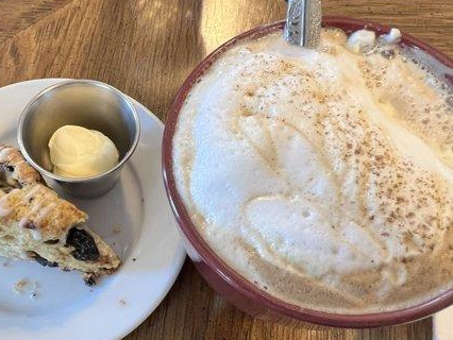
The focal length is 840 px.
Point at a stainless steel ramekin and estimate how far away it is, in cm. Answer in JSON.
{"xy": [82, 114], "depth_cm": 45.2}
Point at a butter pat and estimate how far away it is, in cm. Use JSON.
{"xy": [81, 152], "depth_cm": 42.7}
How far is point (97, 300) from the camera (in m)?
0.40
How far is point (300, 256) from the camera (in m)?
0.33
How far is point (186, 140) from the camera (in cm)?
36.2
